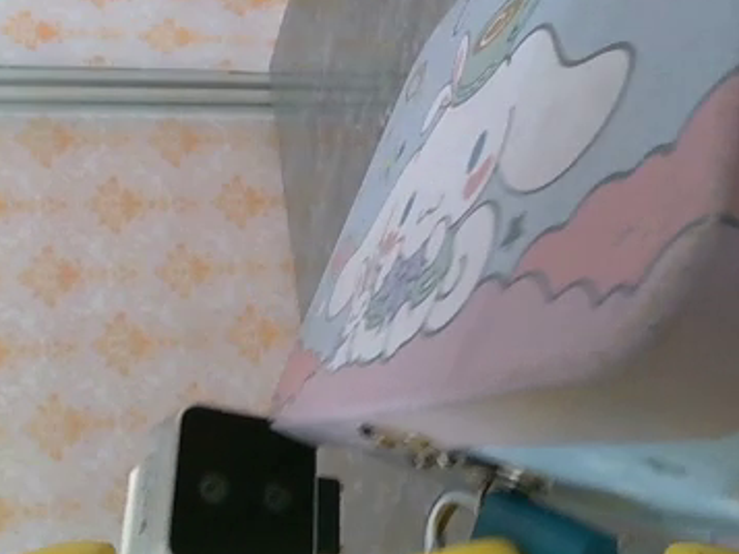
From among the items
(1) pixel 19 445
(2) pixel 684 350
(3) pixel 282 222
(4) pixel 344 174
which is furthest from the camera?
(3) pixel 282 222

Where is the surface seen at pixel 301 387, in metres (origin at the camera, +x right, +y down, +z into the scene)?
(-0.016, 0.026, 0.194)

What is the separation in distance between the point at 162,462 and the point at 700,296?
0.159 m

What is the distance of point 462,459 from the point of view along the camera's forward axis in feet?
0.480

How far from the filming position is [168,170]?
0.831m

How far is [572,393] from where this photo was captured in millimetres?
82

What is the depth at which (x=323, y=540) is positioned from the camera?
0.215 metres

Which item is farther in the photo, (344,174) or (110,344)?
(110,344)

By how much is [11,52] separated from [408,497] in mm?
575

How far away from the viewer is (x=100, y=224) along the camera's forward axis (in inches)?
31.34

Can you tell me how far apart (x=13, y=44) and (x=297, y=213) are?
1.028 ft

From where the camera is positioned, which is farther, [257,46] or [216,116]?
[216,116]

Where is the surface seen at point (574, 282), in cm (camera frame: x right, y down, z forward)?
(2.2, 0.1, 8.5)

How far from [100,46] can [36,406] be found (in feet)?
1.128

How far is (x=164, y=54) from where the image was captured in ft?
2.640

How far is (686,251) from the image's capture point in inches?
2.74

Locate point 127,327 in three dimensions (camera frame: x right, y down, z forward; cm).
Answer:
(-23.0, 4.8, 77.3)

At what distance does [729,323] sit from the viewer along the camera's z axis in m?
0.071

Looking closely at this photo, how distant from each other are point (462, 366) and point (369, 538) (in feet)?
1.648

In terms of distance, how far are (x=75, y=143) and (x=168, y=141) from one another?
9.1cm

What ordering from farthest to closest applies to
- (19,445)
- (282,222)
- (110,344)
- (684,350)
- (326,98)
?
(282,222), (110,344), (19,445), (326,98), (684,350)

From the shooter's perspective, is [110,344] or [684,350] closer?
[684,350]

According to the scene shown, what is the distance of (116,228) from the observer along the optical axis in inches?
31.46
